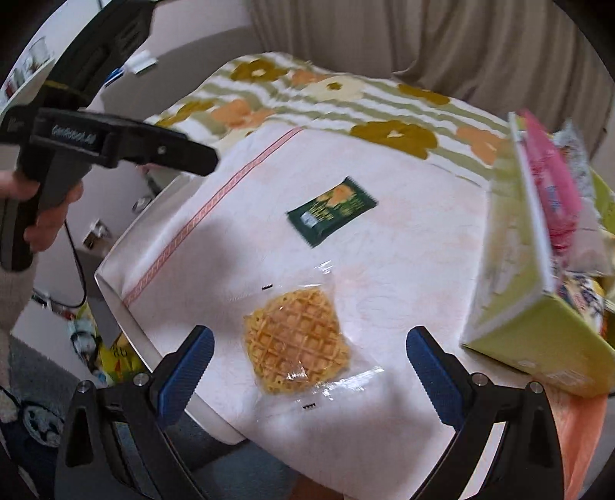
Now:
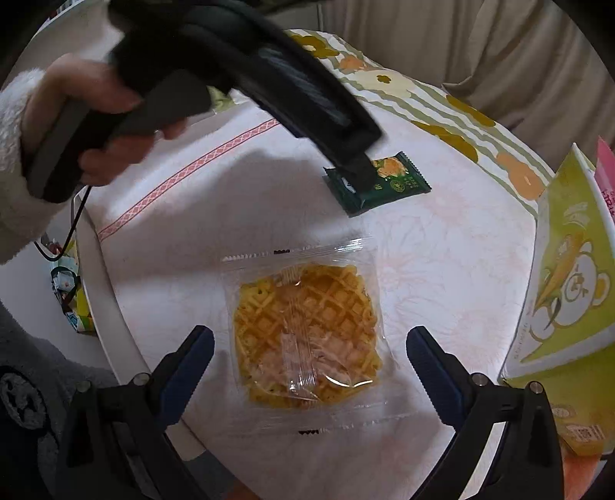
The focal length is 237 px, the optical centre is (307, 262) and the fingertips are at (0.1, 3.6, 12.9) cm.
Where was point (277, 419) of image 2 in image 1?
[286, 401]
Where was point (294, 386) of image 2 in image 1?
[292, 376]
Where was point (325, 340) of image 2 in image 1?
[304, 342]
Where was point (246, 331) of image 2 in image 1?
[254, 347]
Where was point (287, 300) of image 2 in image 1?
[276, 321]
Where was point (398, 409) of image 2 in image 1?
[369, 380]
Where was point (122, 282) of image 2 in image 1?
[156, 334]
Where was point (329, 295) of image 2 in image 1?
[303, 311]
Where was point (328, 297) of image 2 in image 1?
[302, 313]
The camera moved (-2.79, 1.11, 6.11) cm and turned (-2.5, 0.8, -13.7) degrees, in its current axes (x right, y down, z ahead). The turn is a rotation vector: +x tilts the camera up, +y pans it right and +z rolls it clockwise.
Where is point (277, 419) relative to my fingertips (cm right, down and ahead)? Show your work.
In image 1: (286, 401)
Lens distortion: significant, but it mostly cancels in the depth
Corrected for the turn = (286, 401) rotated by (2.5, -0.8, 13.7) degrees = (253, 379)
Parallax in y = 379 - 419 = -40 px
Pixels from centre = 379 - 262 = 117 px
Depth = (focal length × move down - pixels from centre × move ahead) / parallax = (237 × 1.11 - 117 × 6.11) / (-40) = (263.07 - 714.87) / (-40) = -451.8 / (-40) = 11.3 cm
Right of the camera ≈ -1.8 cm
Down from the camera ≈ 9.0 cm
From the fingertips = (right, down, depth) - fingertips = (-1.8, 9.0, 11.3) - (0.1, 3.6, 12.9) = (-1.9, 5.4, -1.6) cm
Between the fingers? no
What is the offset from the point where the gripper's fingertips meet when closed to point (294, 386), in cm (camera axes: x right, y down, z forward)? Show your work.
In image 1: (292, 376)
Lens distortion: too large to triangulate
Depth by eye ≈ 11.5 cm
Right of the camera ≈ -0.7 cm
Down from the camera ≈ 6.7 cm
From the fingertips = (right, down, depth) - fingertips = (-0.7, 6.7, 11.5) - (0.1, 3.6, 12.9) = (-0.8, 3.1, -1.4) cm
Between the fingers? no
